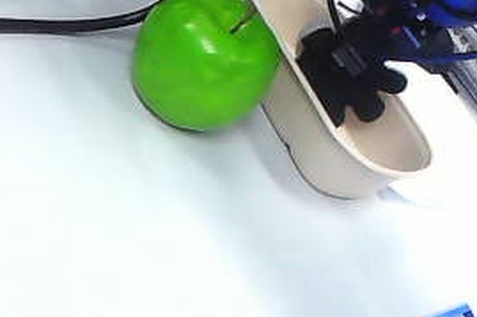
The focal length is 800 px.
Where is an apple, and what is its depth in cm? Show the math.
Pixel: (206, 55)
Endpoints: (151, 110), (251, 10)
Apparent size = sqrt((251 - 151)**2 + (110 - 10)**2) = 141 px
Actual size ~ 8.1 cm
Depth = focal length * actual size / apparent size = 800 * 8.1 / 141 = 46.0 cm
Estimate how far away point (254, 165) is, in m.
0.492
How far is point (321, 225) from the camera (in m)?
0.495
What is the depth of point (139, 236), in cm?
38.7
